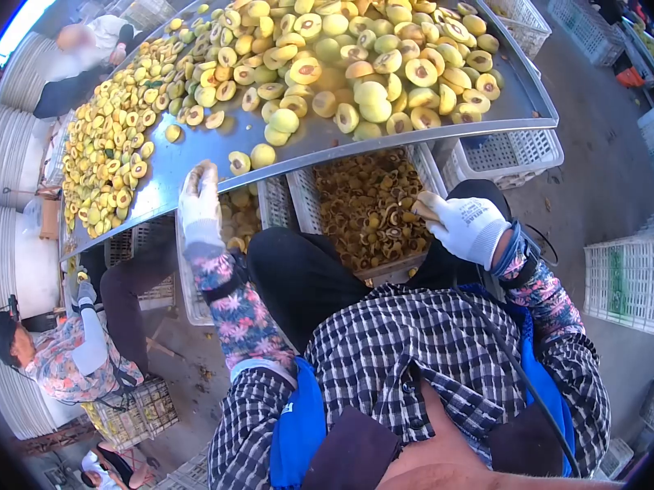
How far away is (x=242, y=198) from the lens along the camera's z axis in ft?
2.743

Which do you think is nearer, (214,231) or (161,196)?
(214,231)

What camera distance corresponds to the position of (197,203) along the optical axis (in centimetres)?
31.3

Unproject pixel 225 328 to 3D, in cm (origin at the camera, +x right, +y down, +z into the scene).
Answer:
(-14.8, 12.3, 33.1)

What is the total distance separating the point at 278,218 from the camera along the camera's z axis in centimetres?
73.0

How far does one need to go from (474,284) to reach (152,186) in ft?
2.825

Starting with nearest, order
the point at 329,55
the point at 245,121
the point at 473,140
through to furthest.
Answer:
the point at 329,55 < the point at 245,121 < the point at 473,140

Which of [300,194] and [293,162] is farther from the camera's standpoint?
[300,194]

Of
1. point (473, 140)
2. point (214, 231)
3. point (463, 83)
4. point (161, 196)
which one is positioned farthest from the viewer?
point (473, 140)

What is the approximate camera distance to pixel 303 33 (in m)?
0.403

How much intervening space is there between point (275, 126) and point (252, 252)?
256mm

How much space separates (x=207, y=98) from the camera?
526 millimetres

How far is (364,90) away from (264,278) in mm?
389

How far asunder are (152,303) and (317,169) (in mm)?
967

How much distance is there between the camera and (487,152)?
70.6 cm

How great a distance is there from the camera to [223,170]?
0.538 metres

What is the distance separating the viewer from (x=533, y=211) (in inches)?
25.27

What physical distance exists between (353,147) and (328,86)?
0.173 metres

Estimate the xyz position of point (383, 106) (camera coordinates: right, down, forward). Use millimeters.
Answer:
(101, -250, 397)

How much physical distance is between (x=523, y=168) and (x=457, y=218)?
424 mm

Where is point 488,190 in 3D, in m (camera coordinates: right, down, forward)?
(0.308, -0.102, 0.402)

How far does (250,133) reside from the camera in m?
0.526

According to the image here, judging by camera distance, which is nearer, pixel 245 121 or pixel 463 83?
pixel 463 83
